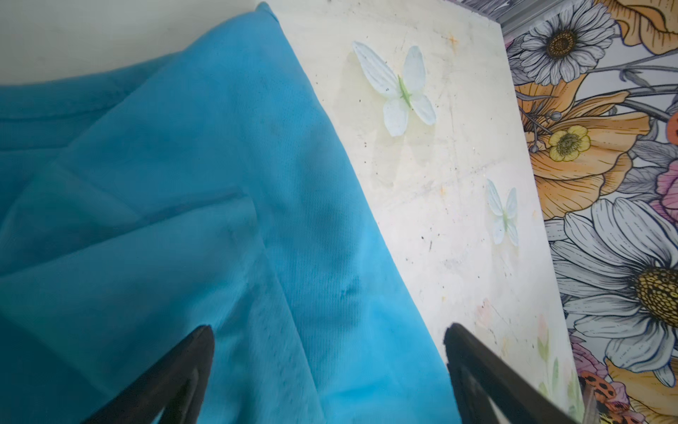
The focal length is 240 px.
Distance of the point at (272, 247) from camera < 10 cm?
Nope.
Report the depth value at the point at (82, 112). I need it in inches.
Approximately 4.0 in.
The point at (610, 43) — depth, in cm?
Looks like 38.9 cm.
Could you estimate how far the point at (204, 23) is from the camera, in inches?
Close to 5.3 in.
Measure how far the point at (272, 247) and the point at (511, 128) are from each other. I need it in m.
Looks like 0.449 m.
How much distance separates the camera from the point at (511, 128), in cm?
It's roughly 39.8 cm from the lens.
